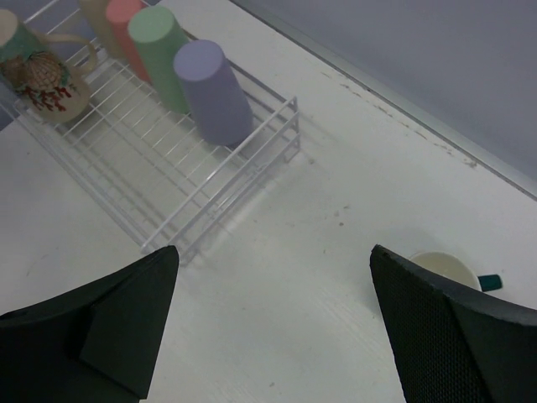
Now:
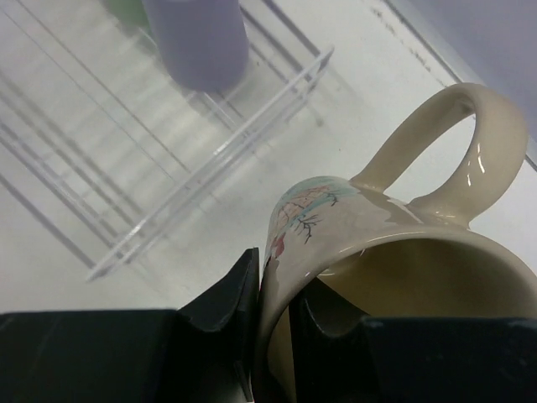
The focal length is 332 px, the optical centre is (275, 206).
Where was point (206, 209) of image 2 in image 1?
[231, 231]
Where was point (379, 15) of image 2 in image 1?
[347, 87]
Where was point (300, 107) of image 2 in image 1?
[296, 153]
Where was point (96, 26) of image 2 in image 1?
[158, 122]
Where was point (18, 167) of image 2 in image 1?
[103, 213]
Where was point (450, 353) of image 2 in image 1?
on the gripper
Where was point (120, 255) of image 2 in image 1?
hidden
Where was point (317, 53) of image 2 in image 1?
[305, 117]
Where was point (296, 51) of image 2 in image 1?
[290, 118]
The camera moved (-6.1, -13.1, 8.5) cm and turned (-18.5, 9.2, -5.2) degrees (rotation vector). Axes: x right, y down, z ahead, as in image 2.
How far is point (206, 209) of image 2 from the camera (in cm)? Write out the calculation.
In image 1: (231, 231)
Lens distortion: small
Corrected for the turn = (231, 231) rotated by (18.5, -9.2, 5.2) degrees = (175, 114)
Parallax in y = 114 - 209 = -95 px
Pixels from centre = 114 - 206 = -92 px
Depth = (focal length * move down - pixels from centre * move ahead) / parallax = (332 * (-13.1) - (-92) * 8.5) / (-95) = (-4349.2 - (-782)) / (-95) = -3567.2 / (-95) = 37.5 cm
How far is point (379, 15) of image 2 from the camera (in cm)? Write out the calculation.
In image 1: (347, 87)
Lens distortion: small
Corrected for the turn = (347, 87) rotated by (18.5, -9.2, 5.2) degrees = (318, -43)
Parallax in x = 318 - 379 = -61 px
Pixels from centre = 318 - 275 = 43 px
Depth = (focal length * move right - pixels from centre * move ahead) / parallax = (332 * (-6.1) - 43 * 8.5) / (-61) = (-2025.2 - 365.5) / (-61) = -2390.7 / (-61) = 39.2 cm
